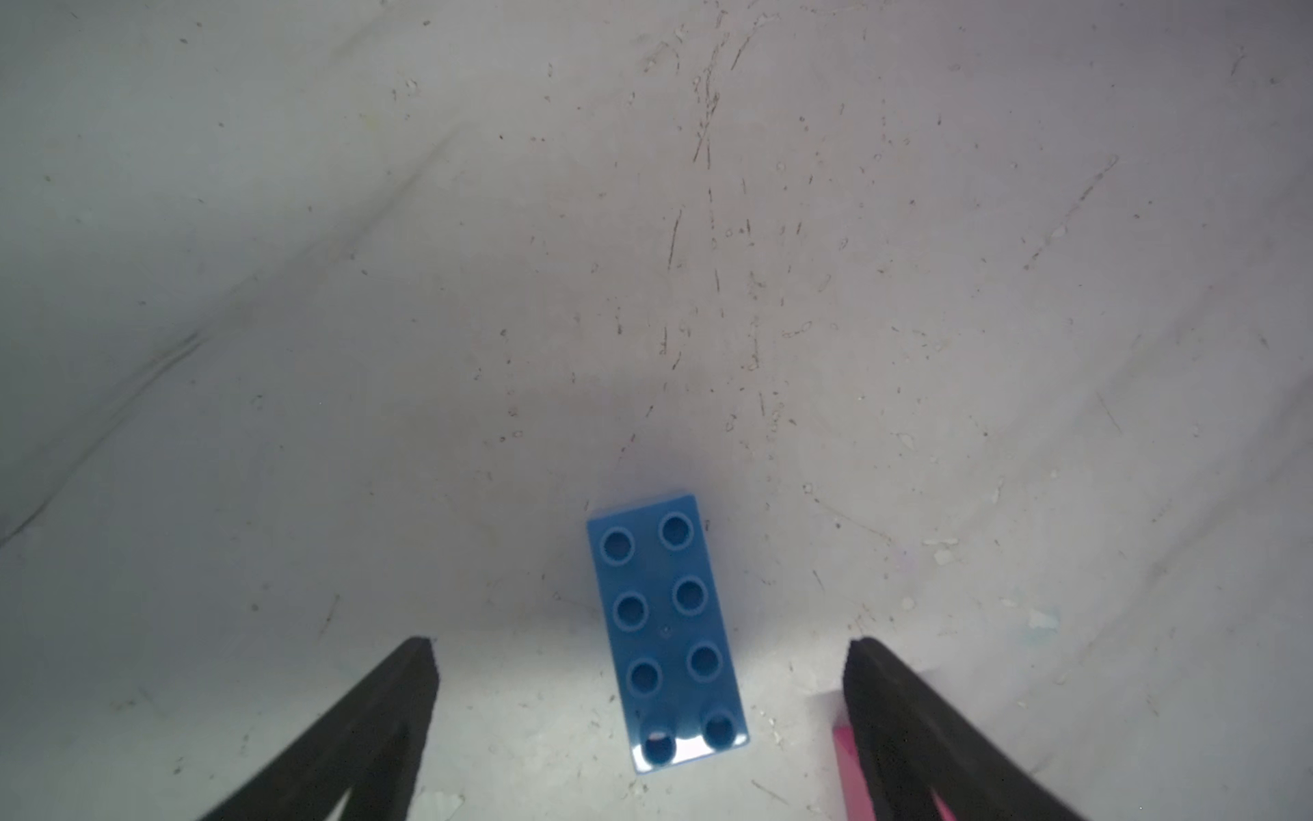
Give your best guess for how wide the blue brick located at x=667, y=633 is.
Probably around 3.1 centimeters.
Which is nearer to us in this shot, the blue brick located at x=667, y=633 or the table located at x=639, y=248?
The closer one is the blue brick.
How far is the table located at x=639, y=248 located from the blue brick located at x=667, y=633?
About 11.0 centimeters.
